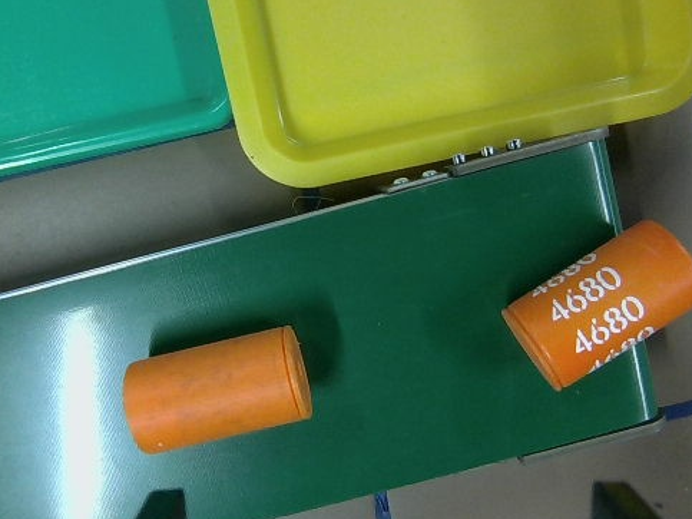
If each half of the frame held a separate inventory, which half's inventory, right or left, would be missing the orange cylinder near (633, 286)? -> left
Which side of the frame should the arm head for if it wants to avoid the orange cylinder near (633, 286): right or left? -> left
